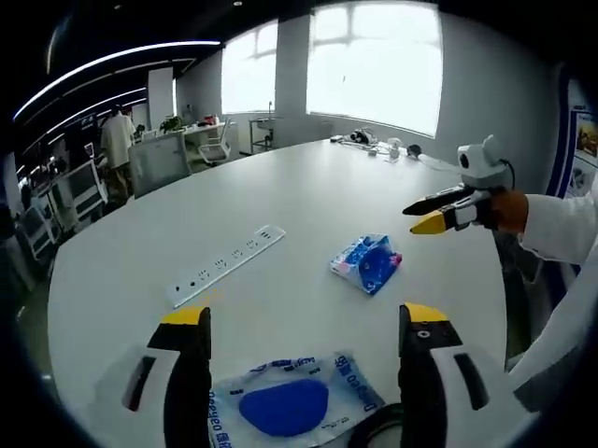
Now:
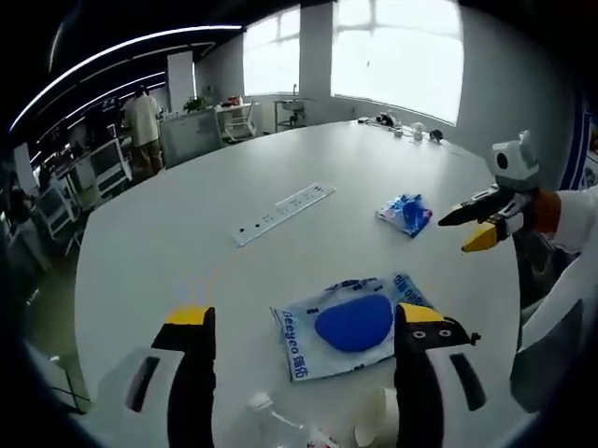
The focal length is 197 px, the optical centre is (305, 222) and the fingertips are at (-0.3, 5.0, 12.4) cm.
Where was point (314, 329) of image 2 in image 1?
[238, 410]
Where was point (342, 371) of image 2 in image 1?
out of view
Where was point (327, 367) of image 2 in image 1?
[253, 445]
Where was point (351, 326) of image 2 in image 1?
[277, 412]
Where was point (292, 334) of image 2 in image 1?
[214, 413]
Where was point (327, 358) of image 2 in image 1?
[253, 438]
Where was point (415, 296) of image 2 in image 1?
[358, 383]
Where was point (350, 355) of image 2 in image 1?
[278, 438]
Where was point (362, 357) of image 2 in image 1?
[290, 442]
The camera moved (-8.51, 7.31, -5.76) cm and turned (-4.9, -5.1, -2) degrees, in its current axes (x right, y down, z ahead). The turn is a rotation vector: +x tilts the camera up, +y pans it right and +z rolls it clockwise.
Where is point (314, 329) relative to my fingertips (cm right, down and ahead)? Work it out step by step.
Match in image 1: (238, 410)
Lens distortion: too large to triangulate
Depth ≈ 22.5 cm
Right of the camera ≈ 1.2 cm
Down from the camera ≈ 13.6 cm
Offset = (right, down, depth) - fingertips = (1.2, 13.6, 22.5) - (-0.3, 5.0, 12.4) = (1.5, 8.6, 10.1) cm
Between the fingers? no
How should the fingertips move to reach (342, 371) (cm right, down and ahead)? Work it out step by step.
Match in image 1: out of view, so can't triangulate
Depth ≈ 17.9 cm
Right of the camera ≈ 4.4 cm
Down from the camera ≈ 17.5 cm
Offset = (right, down, depth) - fingertips = (4.4, 17.5, 17.9) - (-0.3, 5.0, 12.4) = (4.7, 12.5, 5.5) cm
Between the fingers? no
